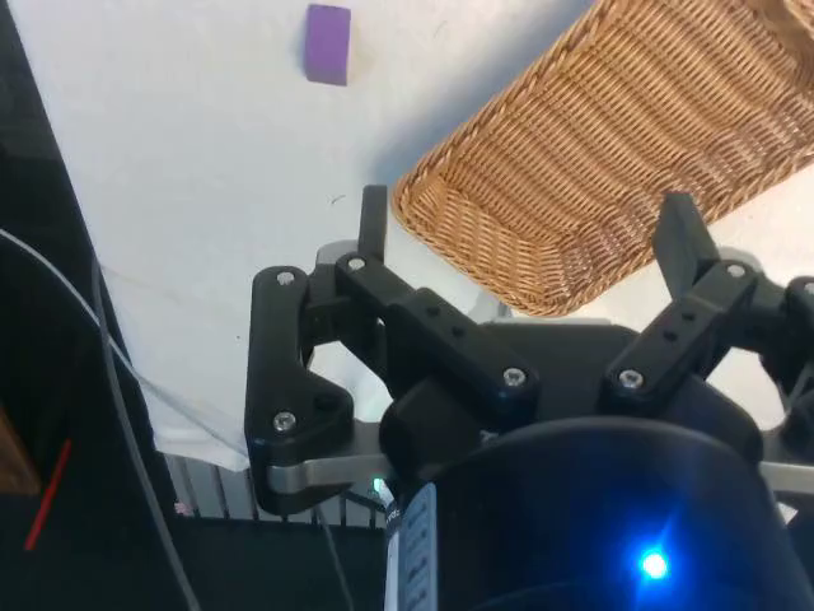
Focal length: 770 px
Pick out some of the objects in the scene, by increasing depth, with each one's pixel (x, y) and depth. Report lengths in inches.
- purple block: [327, 41]; 21.0 in
- brown wicker basket: [551, 196]; 24.8 in

